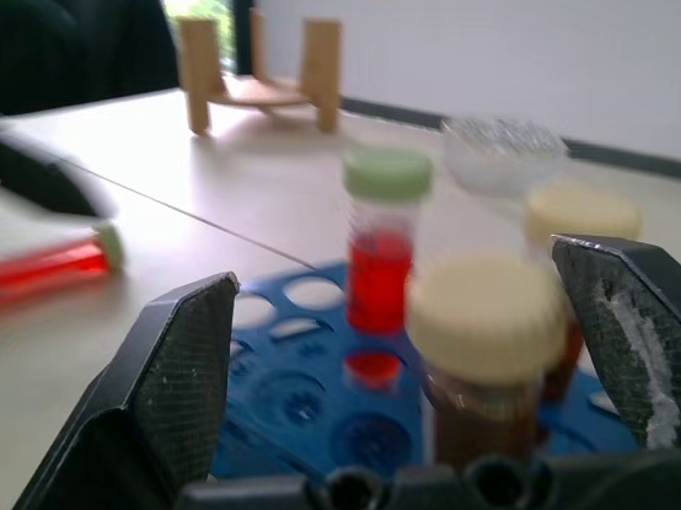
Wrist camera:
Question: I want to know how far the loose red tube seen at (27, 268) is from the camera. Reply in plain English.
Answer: I'd estimate 27.4 cm.

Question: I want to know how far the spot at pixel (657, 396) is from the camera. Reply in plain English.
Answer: I'd estimate 6.6 cm.

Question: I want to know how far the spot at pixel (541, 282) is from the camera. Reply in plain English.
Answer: I'd estimate 10.1 cm.

